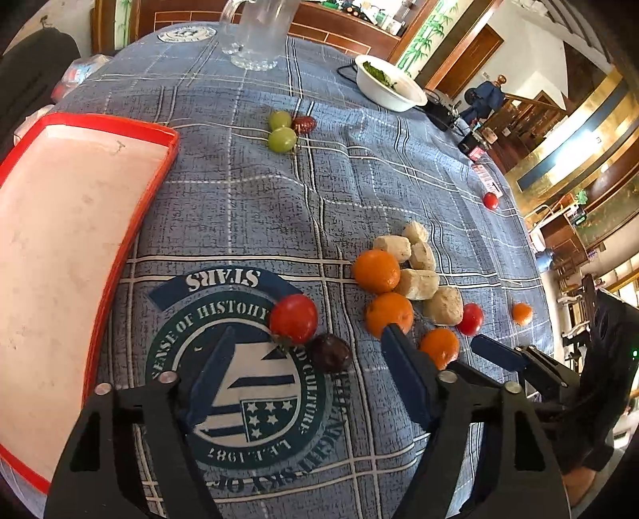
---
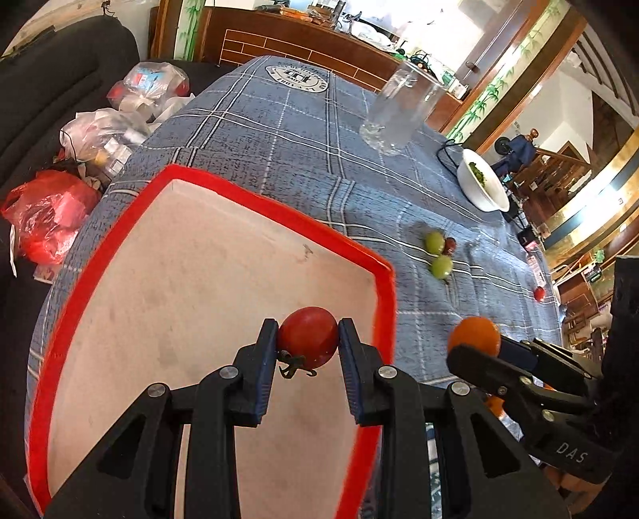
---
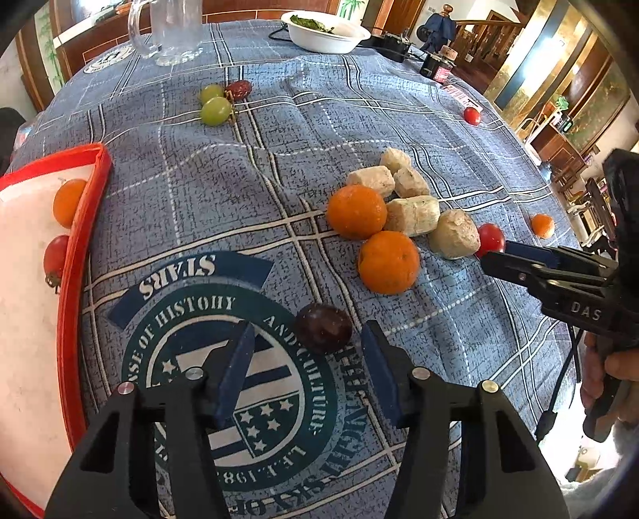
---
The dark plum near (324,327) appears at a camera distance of 11 centimeters.
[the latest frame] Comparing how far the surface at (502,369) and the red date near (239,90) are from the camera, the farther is the red date near (239,90).
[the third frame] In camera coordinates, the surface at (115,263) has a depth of 12 centimeters.
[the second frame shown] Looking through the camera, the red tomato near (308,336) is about 11 centimeters away.
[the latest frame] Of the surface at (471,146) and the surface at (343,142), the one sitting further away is the surface at (471,146).
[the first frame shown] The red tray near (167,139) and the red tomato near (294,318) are 18 centimeters apart.
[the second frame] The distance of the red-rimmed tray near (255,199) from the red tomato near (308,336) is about 11 centimeters.
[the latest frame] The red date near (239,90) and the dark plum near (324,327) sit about 23 centimeters from each other.
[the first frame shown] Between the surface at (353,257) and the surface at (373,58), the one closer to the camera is the surface at (353,257).
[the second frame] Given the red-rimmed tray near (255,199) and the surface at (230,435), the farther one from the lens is the red-rimmed tray near (255,199).
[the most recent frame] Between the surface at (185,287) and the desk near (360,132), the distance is 20 centimeters.
